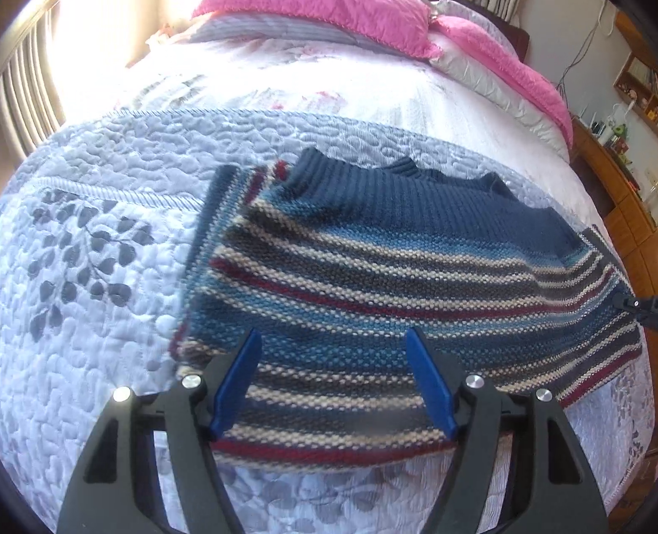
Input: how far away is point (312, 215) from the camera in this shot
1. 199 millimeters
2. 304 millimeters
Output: 1
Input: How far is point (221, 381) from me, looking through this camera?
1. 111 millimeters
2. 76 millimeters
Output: 2
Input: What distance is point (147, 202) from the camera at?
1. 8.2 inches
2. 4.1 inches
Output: 1
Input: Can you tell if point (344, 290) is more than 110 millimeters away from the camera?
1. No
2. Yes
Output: 2
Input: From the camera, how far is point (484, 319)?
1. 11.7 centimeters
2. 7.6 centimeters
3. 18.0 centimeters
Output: 3
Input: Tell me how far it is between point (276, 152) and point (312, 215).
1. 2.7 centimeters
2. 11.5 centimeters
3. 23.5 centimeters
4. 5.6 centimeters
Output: 2
